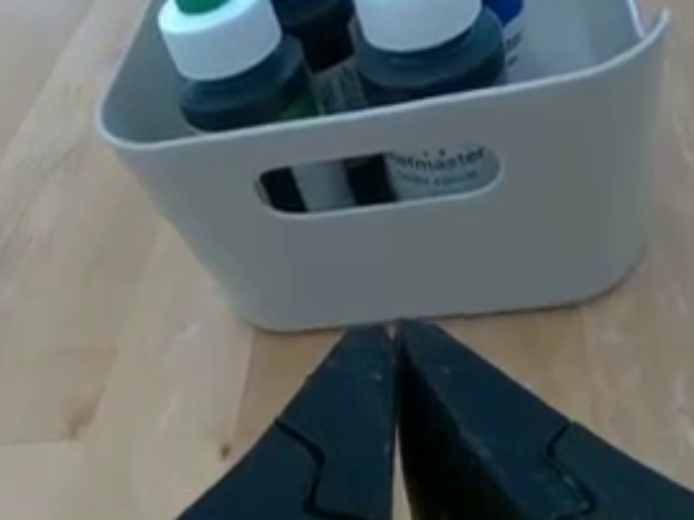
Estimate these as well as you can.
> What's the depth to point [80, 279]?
29 centimeters
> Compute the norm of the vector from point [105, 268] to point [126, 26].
19 centimeters
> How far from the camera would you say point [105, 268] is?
29 centimeters
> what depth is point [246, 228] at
21 centimeters
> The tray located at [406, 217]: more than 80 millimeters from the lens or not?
Yes
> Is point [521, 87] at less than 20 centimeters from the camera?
Yes
